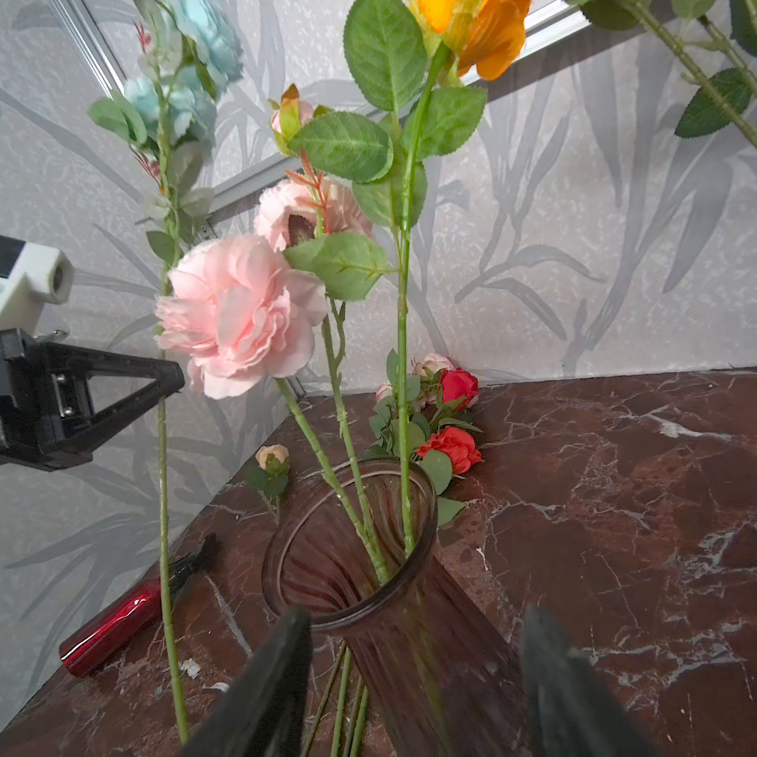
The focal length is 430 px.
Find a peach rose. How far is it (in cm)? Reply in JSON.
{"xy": [243, 311], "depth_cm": 18.0}
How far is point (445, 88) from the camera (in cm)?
20.4
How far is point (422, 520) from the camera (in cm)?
22.3
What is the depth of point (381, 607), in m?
0.182
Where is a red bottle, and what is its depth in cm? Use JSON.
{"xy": [134, 610], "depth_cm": 52.8}
